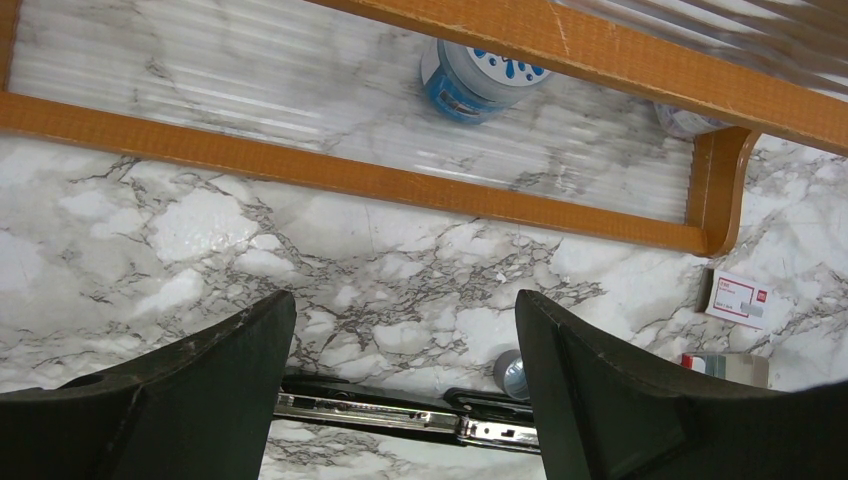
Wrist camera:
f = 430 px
claw tip to the strip @ x=36, y=117 distance (metres): 0.221
claw tip to the bottle @ x=475, y=80 distance (metres): 0.134
